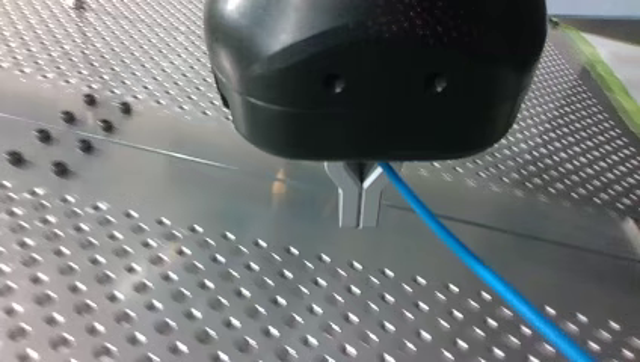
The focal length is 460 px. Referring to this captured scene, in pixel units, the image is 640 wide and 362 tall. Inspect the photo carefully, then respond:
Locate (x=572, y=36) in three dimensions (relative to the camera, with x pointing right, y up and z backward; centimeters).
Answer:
(44.6, 28.6, -82.8)

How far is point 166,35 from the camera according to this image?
508 millimetres

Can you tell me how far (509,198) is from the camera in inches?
14.62

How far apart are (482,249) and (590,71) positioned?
0.513m

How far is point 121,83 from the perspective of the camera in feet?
1.336

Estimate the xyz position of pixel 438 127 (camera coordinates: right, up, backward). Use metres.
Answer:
(0.021, 0.012, -0.083)

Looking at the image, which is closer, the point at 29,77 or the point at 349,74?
the point at 349,74

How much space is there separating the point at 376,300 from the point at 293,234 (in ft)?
0.225

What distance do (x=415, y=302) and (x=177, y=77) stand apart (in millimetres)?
309

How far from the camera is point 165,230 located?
0.277 m

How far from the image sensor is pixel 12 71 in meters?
0.391

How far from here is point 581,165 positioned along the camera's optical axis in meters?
0.439

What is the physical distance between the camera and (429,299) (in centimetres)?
27.0

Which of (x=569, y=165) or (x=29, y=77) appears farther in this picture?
(x=569, y=165)

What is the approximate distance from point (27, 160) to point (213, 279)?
0.159 meters

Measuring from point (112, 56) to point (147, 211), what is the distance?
0.235 m

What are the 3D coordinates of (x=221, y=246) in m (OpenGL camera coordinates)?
(-0.062, -0.031, -0.274)

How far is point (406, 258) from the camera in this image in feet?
0.966

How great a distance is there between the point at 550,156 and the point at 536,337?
0.235m

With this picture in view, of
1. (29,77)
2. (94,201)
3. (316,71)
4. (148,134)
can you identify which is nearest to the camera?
(316,71)

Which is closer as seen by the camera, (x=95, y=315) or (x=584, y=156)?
(x=95, y=315)

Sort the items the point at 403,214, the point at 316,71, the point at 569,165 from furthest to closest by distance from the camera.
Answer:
the point at 569,165 → the point at 403,214 → the point at 316,71

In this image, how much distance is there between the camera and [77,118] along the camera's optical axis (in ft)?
1.158
